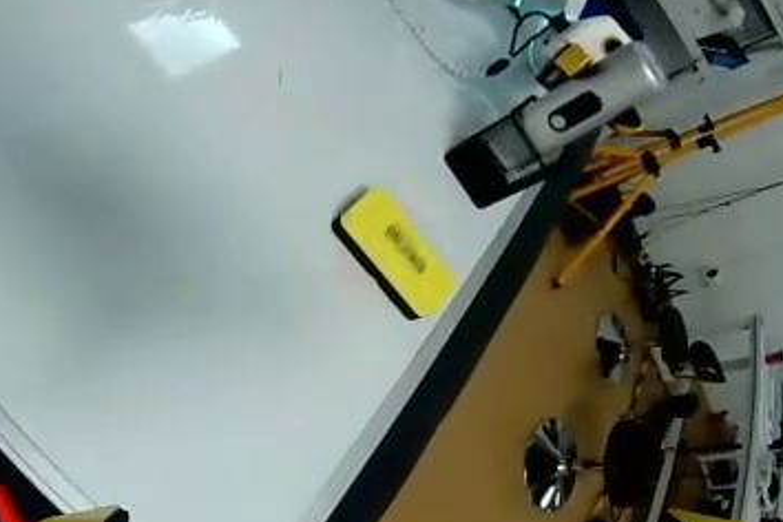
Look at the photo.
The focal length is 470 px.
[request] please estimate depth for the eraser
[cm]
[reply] 37.1 cm
